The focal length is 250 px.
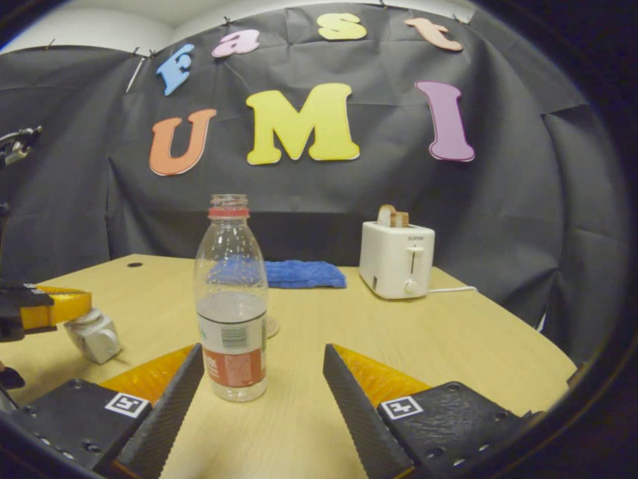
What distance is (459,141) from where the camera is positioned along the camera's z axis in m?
0.594

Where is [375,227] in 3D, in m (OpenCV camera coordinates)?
(0.137, -0.033, 0.566)

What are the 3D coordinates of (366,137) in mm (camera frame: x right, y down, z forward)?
(160, -353, 678)

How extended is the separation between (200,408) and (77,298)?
0.203 meters

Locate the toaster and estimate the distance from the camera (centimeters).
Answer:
(396, 257), 48.7 centimeters

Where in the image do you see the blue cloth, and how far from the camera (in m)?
[303, 274], 0.605 m

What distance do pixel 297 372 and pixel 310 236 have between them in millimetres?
528

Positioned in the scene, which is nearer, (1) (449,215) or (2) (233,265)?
(2) (233,265)

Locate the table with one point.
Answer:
[461,357]

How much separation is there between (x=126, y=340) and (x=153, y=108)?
3.853 ft

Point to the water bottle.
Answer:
(231, 297)

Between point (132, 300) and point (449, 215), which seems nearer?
point (132, 300)

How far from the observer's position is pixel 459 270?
2.196ft

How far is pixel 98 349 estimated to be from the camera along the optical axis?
0.171 meters

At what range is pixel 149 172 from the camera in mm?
790

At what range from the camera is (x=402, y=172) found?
0.667m

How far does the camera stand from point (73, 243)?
65.3 cm

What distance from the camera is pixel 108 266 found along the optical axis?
24.16 inches

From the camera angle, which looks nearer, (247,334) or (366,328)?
(247,334)

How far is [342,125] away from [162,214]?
2.511 feet

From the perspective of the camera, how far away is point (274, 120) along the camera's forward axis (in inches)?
28.29
